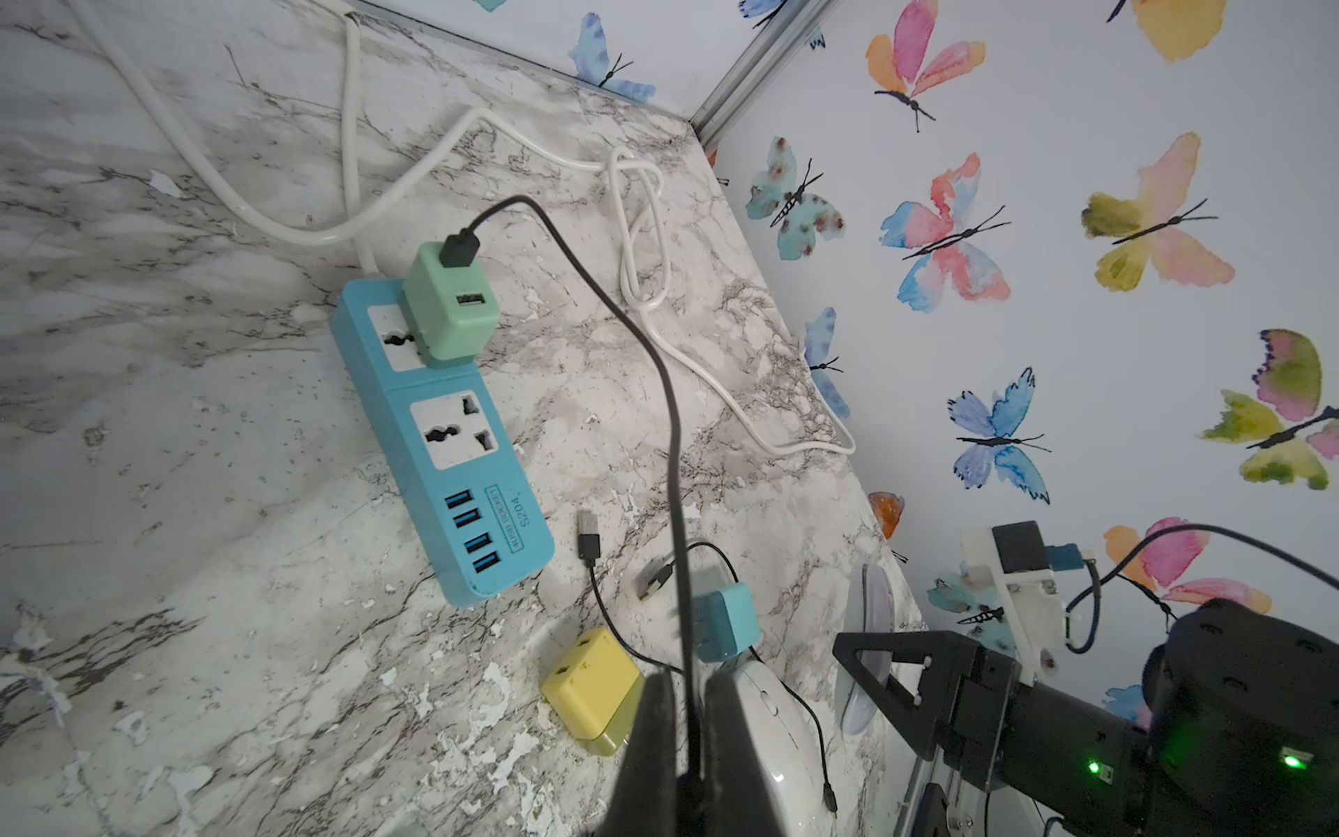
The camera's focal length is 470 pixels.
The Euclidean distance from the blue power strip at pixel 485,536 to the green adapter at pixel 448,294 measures 11 centimetres.
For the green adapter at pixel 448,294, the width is 4 centimetres.
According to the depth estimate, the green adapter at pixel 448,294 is 21 centimetres from the camera.
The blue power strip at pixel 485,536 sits 23 centimetres from the camera.
